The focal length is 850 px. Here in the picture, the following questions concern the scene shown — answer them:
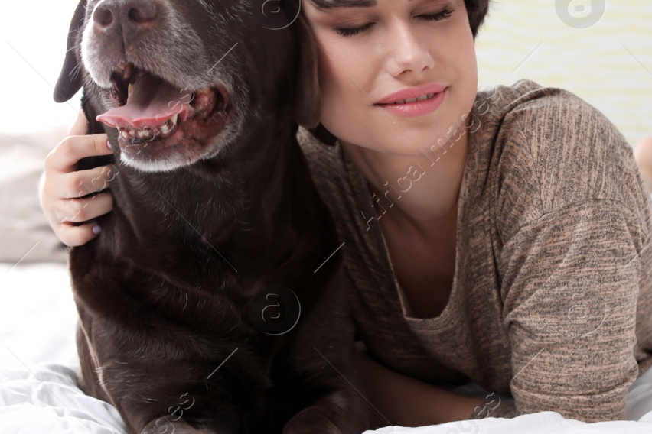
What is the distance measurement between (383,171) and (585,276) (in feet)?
1.22

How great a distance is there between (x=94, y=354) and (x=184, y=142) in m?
0.31

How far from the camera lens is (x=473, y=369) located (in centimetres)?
133

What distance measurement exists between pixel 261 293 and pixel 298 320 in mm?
65

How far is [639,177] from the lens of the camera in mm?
1183

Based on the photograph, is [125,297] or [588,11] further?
[588,11]

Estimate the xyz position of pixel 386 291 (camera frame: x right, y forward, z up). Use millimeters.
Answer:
(96, 1343, -116)

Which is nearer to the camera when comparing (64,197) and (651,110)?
(64,197)

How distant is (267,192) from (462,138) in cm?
29

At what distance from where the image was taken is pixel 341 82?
113 centimetres

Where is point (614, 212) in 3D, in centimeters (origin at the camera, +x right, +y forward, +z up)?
(37, 106, 1)

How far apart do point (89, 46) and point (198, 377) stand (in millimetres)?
428

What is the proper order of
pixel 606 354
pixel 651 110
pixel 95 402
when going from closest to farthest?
1. pixel 606 354
2. pixel 95 402
3. pixel 651 110

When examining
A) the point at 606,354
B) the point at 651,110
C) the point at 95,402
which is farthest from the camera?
the point at 651,110

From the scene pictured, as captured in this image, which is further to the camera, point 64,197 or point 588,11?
point 588,11

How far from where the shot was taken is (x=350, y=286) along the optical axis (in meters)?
1.38

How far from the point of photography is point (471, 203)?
120cm

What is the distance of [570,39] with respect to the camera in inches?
146

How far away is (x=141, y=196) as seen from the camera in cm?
113

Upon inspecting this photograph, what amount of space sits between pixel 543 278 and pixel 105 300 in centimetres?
56

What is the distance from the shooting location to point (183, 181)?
113cm

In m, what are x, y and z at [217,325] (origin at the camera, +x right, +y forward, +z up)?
(-0.13, 1.12, -0.14)

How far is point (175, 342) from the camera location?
1.11 metres
